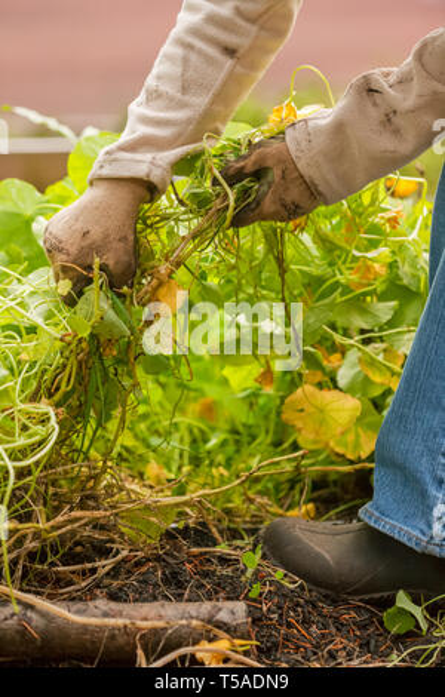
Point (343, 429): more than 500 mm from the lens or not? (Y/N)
Y

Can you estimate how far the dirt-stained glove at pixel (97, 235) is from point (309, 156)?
Somewhere around 201 mm.

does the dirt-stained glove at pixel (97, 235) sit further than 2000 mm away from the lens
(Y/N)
N

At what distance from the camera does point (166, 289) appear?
Approximately 1086 mm.

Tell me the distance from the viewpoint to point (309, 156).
Looks like 1044 mm.

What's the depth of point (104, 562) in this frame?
Its depth is about 1070 mm.

